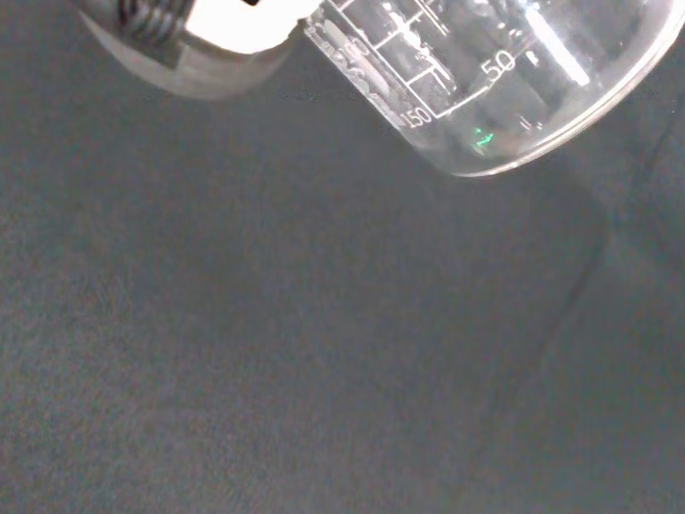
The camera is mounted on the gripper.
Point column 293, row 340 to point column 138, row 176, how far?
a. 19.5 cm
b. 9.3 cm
b
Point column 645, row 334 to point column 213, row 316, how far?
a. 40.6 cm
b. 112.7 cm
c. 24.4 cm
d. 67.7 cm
c
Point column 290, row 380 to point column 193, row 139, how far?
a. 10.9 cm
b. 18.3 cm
a
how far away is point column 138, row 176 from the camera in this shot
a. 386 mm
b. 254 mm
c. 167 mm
b
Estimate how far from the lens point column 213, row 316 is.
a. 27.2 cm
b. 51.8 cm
a
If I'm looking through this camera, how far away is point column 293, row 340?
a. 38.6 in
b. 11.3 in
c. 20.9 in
b
